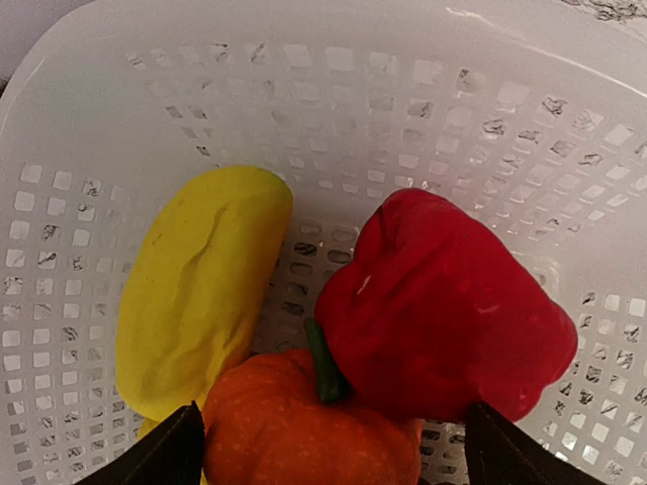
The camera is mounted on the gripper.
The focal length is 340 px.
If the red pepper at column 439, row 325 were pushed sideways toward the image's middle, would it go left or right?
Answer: left
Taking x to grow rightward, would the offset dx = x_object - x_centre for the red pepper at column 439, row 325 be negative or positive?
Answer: positive
